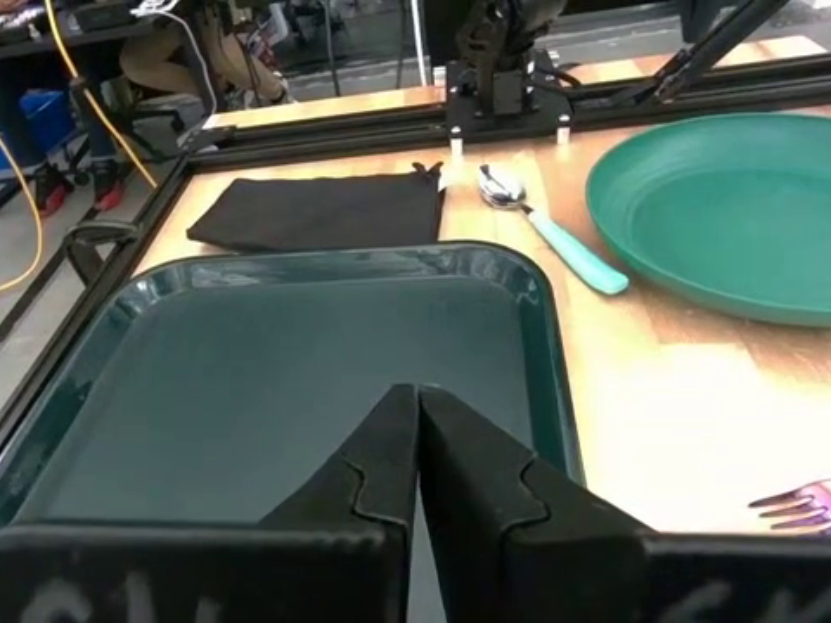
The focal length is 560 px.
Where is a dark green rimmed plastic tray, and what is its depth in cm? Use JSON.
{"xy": [239, 357], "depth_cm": 42.4}
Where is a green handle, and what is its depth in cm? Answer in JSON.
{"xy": [586, 262], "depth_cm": 42.2}
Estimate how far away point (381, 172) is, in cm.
59.1
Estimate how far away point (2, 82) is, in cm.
239.0
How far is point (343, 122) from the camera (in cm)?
67.1
